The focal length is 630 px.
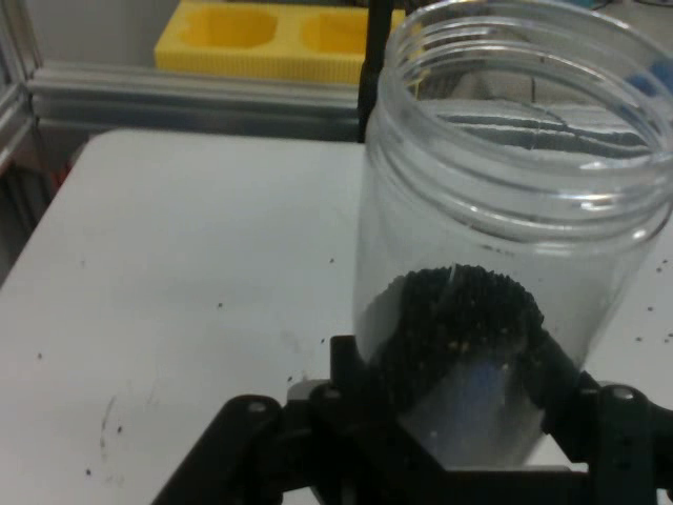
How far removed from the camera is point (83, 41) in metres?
0.99

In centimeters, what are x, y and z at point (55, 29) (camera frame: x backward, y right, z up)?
(-89.3, -39.1, 31.0)

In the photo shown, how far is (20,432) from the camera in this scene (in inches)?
14.21

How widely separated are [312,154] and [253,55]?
238 millimetres

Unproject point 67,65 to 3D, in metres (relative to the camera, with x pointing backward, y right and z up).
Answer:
(-0.750, -0.314, 0.218)

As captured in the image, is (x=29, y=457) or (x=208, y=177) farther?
(x=208, y=177)

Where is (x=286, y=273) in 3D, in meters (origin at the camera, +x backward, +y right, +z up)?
(-0.459, -0.036, -0.015)

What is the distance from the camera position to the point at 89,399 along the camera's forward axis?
0.38 meters

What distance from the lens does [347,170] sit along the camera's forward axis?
55.2 cm

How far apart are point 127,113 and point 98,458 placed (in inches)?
19.02

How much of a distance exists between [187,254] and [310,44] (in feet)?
1.38

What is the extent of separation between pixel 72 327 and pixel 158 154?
20.0 centimetres

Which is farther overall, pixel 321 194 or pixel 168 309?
pixel 321 194

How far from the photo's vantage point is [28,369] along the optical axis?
1.289ft

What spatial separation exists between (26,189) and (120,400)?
1.758 ft

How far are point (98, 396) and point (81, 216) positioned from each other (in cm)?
17.5

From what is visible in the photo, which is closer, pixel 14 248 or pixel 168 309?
pixel 168 309

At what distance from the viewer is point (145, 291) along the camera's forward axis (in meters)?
0.44

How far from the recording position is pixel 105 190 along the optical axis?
20.63 inches

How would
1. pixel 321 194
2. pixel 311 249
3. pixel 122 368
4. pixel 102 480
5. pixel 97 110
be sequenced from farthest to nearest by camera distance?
1. pixel 97 110
2. pixel 321 194
3. pixel 311 249
4. pixel 122 368
5. pixel 102 480

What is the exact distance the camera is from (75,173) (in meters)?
0.54

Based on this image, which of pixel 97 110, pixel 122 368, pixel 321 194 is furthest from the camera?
pixel 97 110

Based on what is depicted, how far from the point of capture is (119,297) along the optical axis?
17.26 inches
